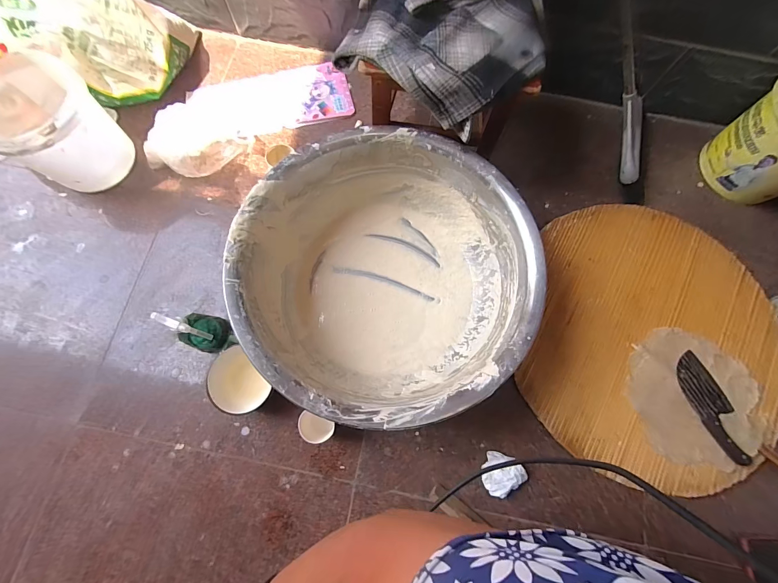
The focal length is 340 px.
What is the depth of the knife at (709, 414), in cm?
76.3
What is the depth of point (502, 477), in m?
0.705
